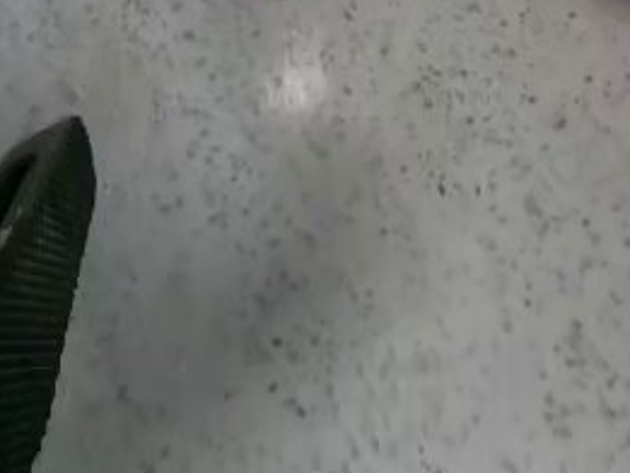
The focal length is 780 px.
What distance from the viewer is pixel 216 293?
25.5 cm

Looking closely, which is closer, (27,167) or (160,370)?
(27,167)

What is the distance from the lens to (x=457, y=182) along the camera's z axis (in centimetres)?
26.4

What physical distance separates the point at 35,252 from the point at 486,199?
0.19 metres

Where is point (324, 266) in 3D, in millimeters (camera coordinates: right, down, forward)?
(3, 9, 257)

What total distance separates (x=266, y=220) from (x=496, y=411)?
0.311 ft

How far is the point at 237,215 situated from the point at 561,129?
0.12 metres

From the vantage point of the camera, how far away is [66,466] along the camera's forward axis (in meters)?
0.24

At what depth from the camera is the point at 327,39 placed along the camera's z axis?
272mm

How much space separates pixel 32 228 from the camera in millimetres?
97

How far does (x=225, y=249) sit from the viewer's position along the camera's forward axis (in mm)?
257

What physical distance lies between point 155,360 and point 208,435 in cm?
2.8

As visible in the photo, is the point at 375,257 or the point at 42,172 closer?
the point at 42,172

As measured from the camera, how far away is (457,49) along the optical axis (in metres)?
0.27

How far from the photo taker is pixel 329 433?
0.25m

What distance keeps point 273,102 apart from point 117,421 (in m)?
0.12

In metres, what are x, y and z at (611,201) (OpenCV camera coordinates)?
(0.101, -0.012, 0.264)

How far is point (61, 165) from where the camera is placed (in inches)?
4.23

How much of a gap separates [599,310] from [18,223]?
0.21 metres

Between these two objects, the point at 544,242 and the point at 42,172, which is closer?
the point at 42,172

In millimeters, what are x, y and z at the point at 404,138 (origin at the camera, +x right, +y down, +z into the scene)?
(31, -34, 266)
